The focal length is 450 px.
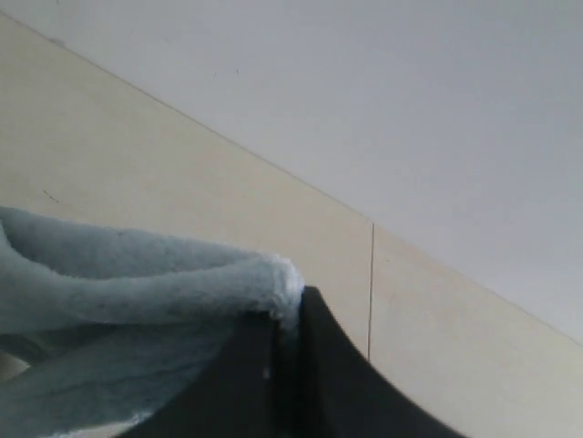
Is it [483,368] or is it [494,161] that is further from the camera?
[483,368]

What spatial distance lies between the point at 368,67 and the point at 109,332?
1.750ft

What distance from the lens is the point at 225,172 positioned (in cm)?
68.9

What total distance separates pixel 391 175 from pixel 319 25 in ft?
0.893

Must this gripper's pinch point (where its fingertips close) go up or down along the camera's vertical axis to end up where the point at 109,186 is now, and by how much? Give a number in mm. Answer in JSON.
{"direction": "up", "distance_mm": 48}

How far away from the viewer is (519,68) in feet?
1.808

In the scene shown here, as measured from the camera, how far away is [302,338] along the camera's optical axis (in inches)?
3.76

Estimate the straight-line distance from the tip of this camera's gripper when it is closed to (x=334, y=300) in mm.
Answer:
567

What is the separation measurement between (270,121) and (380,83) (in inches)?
6.94

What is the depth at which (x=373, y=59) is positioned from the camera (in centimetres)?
57.8

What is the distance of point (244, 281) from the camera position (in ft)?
0.347

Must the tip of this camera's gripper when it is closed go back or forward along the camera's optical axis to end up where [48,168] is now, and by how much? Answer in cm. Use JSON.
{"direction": "forward", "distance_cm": 41.9}

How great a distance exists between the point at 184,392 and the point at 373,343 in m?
0.638

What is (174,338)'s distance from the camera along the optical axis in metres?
0.113

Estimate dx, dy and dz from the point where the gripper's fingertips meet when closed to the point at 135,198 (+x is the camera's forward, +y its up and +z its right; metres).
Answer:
(0.460, 0.033, -0.199)

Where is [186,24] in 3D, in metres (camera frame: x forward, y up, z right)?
(0.591, 0.229, -0.135)

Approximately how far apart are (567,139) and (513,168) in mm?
80

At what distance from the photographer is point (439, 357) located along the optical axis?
2.385 ft

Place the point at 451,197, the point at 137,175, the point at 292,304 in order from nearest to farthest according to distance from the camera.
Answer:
the point at 292,304, the point at 137,175, the point at 451,197

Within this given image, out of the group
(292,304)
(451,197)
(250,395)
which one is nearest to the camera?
(250,395)

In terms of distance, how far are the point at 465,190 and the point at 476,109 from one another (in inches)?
6.14

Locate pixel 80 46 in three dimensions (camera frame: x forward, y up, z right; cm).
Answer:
(64.8, 21.8, -29.9)

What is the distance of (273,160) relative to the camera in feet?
2.436

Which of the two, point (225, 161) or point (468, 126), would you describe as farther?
point (225, 161)

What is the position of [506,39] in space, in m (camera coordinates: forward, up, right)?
(0.528, 0.186, 0.252)

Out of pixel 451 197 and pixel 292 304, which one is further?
pixel 451 197

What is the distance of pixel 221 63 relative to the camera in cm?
62.4
